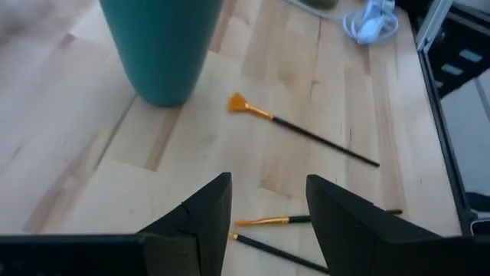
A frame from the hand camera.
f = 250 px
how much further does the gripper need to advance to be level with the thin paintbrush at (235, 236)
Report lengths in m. 0.062 metres.
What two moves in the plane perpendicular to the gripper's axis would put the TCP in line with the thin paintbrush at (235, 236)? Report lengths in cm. Move 1.9 centimetres to the left and 8.3 centimetres down.
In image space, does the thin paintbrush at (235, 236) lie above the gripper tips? No.
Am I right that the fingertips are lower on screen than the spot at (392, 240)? No.
